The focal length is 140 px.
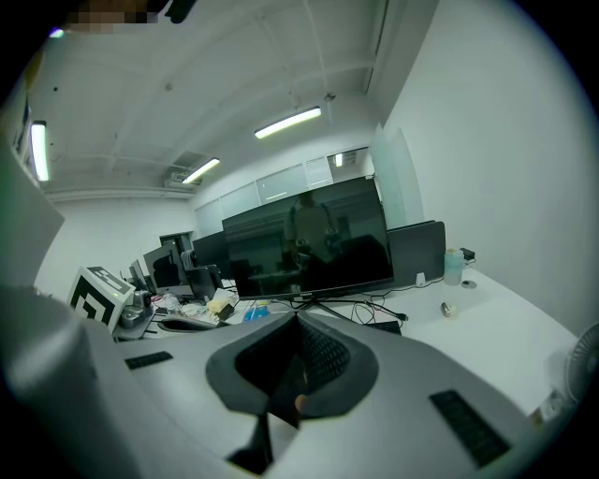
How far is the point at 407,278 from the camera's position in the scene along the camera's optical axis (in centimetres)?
49.1

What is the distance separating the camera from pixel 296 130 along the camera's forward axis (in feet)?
8.410

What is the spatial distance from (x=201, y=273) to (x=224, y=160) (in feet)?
11.436

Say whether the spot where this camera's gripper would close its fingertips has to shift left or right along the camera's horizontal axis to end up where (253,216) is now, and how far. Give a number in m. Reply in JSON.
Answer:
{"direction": "left", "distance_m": 0.165}

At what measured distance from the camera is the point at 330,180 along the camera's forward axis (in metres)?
2.672

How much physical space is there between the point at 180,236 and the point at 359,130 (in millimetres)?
5331

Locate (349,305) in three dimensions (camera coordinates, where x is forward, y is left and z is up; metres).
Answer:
(0.516, -0.205, -0.246)

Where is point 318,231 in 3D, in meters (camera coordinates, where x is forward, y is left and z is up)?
(0.462, -0.069, 0.040)

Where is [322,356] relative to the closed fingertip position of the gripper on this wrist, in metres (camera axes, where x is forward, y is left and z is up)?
(-0.037, -0.021, -0.014)

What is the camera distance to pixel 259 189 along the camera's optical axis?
3.062 m

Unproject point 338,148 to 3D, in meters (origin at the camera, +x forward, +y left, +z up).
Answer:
(2.479, -0.816, 1.928)

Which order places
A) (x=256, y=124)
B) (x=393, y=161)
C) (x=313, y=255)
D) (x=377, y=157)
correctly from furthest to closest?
(x=256, y=124) → (x=377, y=157) → (x=393, y=161) → (x=313, y=255)

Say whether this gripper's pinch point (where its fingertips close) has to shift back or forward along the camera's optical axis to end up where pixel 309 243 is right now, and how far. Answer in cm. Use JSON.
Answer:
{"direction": "forward", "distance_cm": 36.6}

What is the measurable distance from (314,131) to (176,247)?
125.04 inches

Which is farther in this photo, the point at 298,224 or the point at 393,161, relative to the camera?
the point at 393,161

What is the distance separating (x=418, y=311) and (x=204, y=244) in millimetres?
1394

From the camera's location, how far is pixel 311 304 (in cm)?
56.9

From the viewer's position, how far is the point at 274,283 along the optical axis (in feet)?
1.699

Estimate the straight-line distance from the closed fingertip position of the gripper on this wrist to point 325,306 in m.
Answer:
0.475

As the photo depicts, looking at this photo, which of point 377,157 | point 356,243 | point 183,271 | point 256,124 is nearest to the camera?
point 356,243

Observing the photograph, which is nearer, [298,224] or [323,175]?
[298,224]

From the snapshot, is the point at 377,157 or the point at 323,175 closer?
the point at 377,157

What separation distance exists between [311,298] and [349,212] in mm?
419

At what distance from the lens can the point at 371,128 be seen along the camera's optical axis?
7.213ft

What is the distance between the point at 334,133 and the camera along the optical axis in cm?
241.2

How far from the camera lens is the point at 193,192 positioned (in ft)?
11.631

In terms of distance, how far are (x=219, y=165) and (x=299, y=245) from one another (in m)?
3.940
